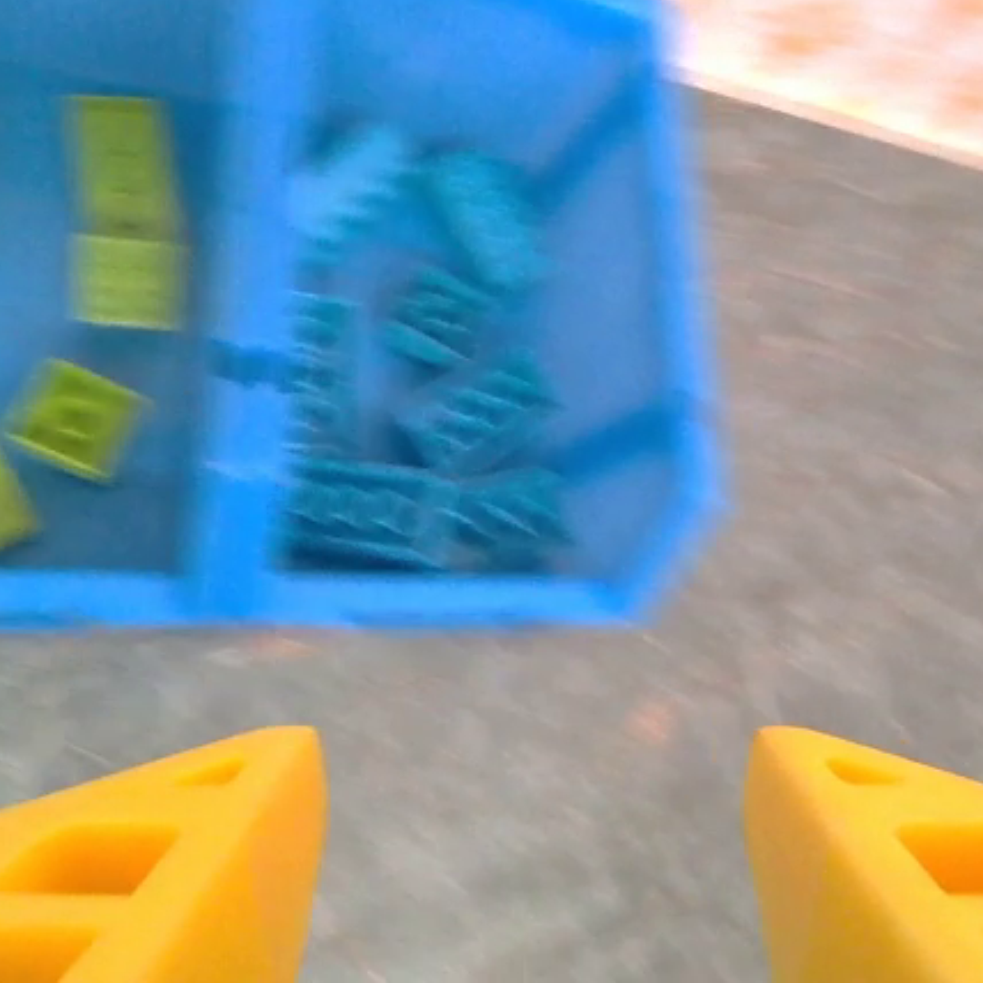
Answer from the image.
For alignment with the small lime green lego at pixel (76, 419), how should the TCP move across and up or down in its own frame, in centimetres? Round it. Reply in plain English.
In the tool frame, pointing the fingers straight at the small lime green lego at pixel (76, 419) calls for a shift of 16 cm left and 6 cm down.
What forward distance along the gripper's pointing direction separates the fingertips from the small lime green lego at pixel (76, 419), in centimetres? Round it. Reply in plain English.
The forward distance from the fingertips along the tool axis to the small lime green lego at pixel (76, 419) is 21 cm.
